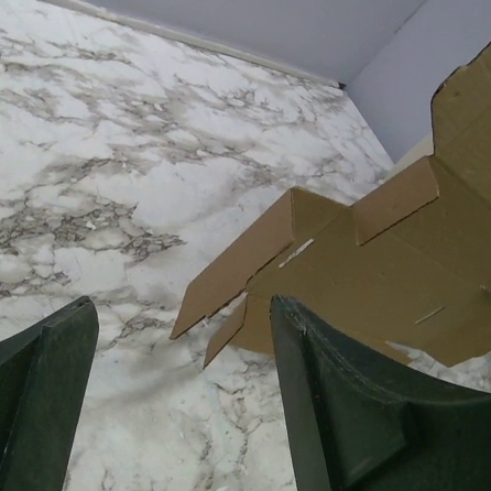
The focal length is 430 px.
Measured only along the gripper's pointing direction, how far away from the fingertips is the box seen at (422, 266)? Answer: 101 mm
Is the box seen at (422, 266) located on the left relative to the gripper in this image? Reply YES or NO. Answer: NO
